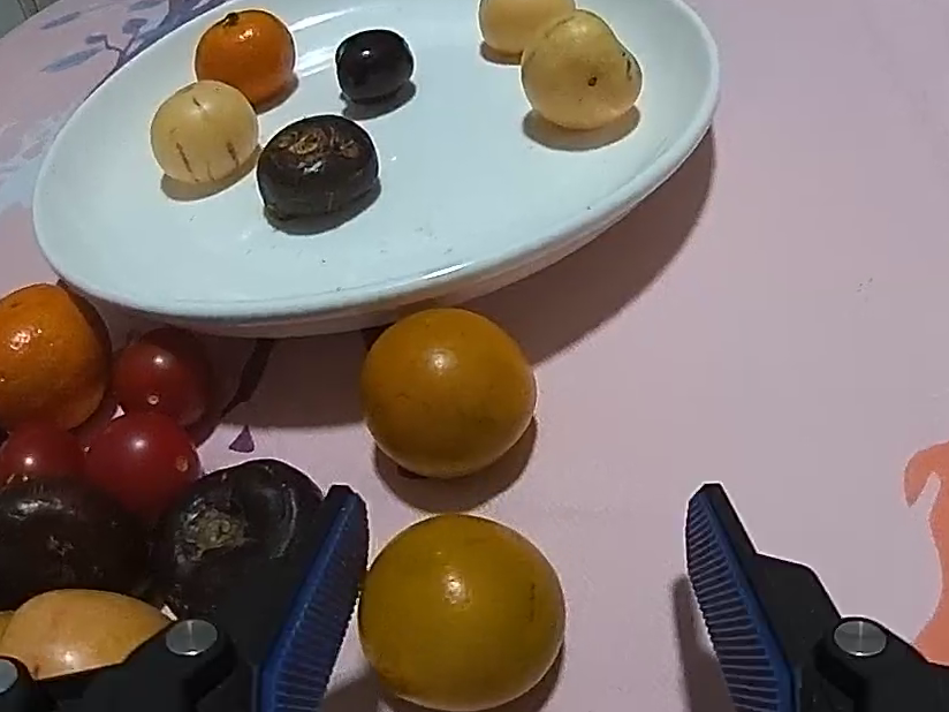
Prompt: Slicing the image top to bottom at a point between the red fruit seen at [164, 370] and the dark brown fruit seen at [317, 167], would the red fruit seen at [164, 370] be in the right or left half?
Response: left

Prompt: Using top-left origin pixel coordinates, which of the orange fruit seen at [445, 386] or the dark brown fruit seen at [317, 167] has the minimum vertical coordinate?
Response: the dark brown fruit

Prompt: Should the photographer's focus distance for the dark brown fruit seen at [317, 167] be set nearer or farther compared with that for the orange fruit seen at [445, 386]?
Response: farther

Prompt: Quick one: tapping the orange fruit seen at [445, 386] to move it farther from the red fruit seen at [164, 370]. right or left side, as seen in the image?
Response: left

